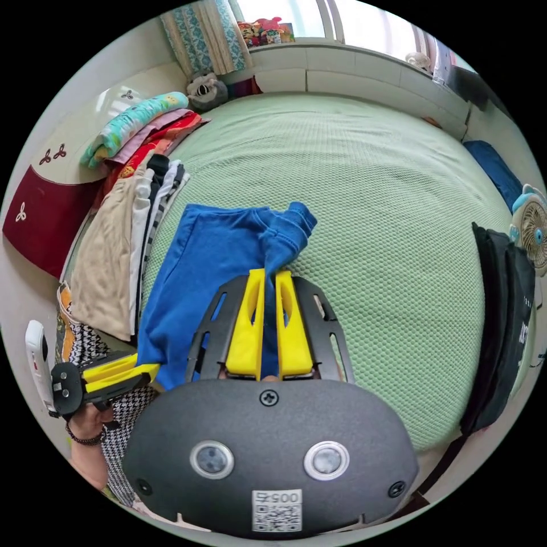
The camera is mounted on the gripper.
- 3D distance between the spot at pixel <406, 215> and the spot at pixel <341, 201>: 12.5 centimeters.
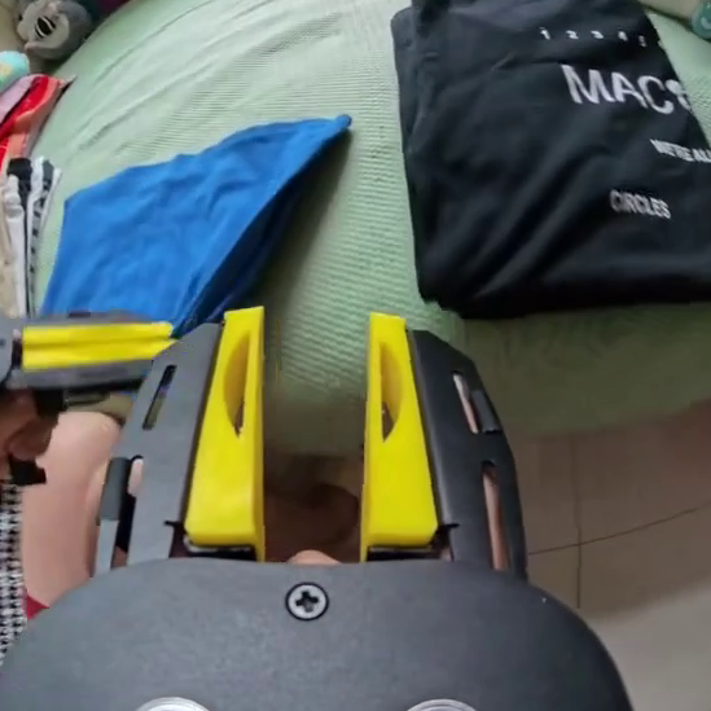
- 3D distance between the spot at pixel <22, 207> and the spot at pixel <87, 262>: 24.2 centimeters.
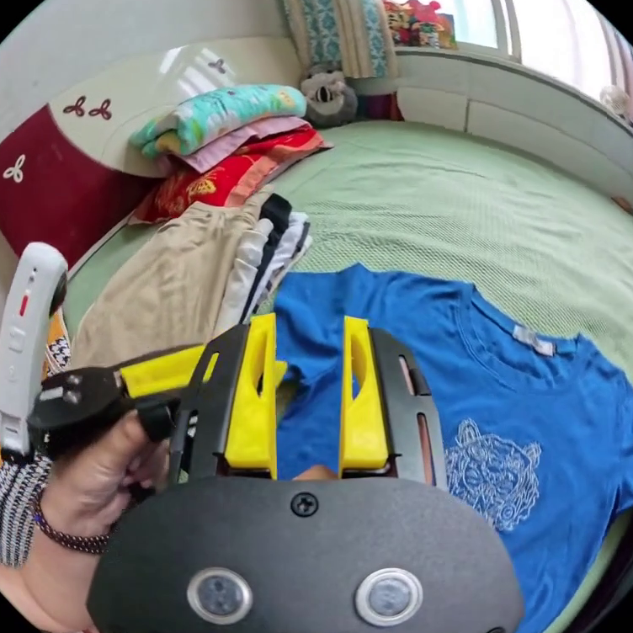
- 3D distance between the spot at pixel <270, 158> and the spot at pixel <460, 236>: 56.9 centimeters.
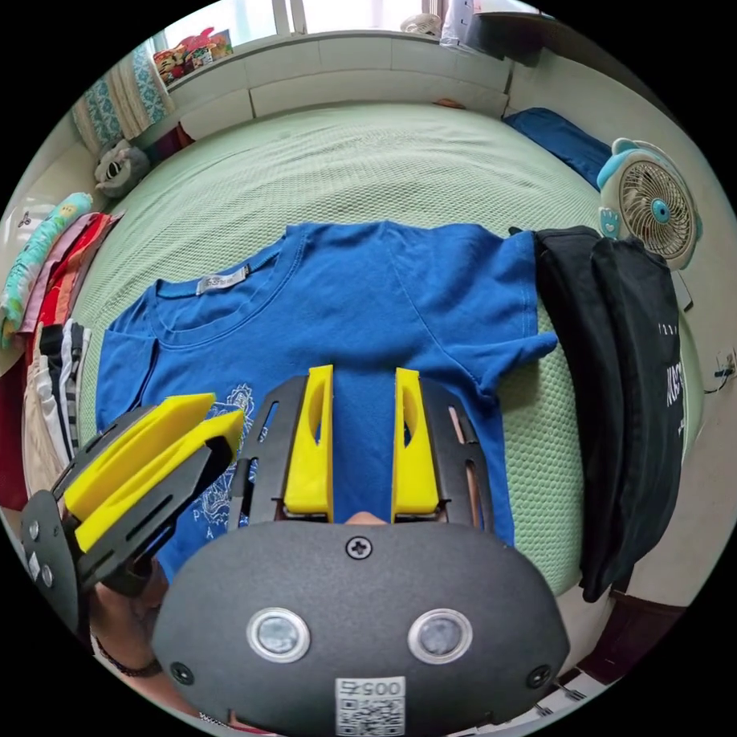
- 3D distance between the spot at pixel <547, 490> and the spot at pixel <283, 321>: 28.1 centimeters.
